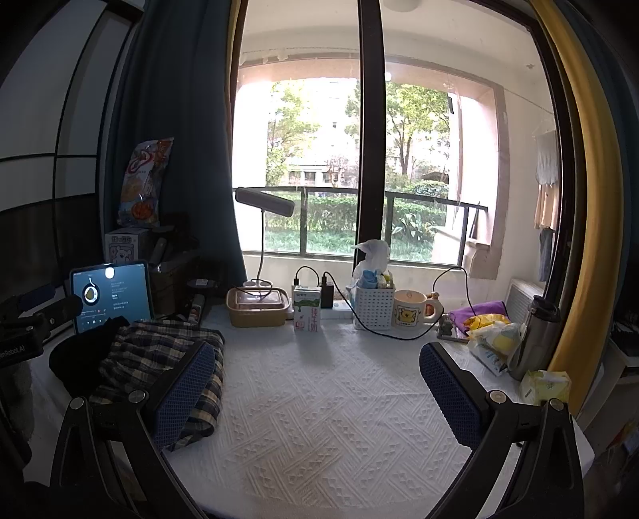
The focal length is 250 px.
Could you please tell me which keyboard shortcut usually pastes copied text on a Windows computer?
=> Ctrl + V
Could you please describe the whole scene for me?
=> A table with a white, patterned cover stands in front of a large window, with a desk lamp, a tissue holder, a mug, a metal flask and some packets along its far side. A lit tablet screen and a folded checked cloth are on the left, and two dark gripper jaws reach in from the bottom. Beyond the glass there is a bright balcony with a railing and green trees outside.
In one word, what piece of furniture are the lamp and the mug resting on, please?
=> Table
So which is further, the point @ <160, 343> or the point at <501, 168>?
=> The point at <501, 168>.
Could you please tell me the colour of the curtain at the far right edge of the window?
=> Mustard yellow
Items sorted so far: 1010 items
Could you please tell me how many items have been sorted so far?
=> 1010 items
